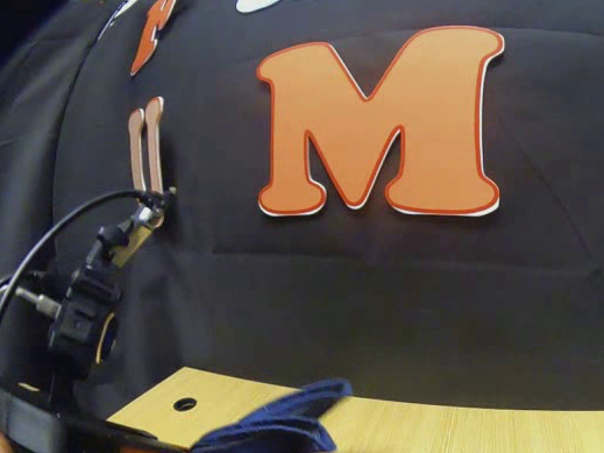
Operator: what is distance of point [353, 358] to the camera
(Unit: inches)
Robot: 24.4 inches
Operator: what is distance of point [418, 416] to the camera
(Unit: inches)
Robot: 21.6 inches
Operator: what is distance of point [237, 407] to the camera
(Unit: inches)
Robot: 27.5 inches
